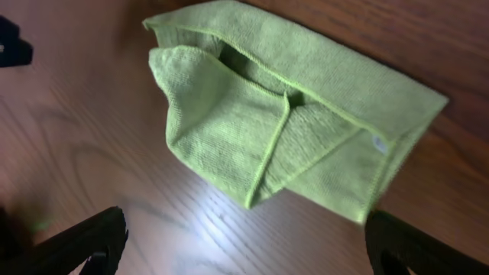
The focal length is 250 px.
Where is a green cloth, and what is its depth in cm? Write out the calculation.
Pixel: (298, 118)
Endpoints: (150, 57), (394, 174)
Size in the image = √((394 − 150)² + (174 − 57)²) = 271 px
Real size ≈ 21.4 cm
Depth = focal length × real size / size in the image = 250 × 21.4 / 271 = 19.7 cm
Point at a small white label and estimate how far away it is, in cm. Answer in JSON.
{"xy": [379, 144], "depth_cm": 18.3}
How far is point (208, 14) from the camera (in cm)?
23.4
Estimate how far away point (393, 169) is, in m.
0.183
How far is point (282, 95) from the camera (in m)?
0.220
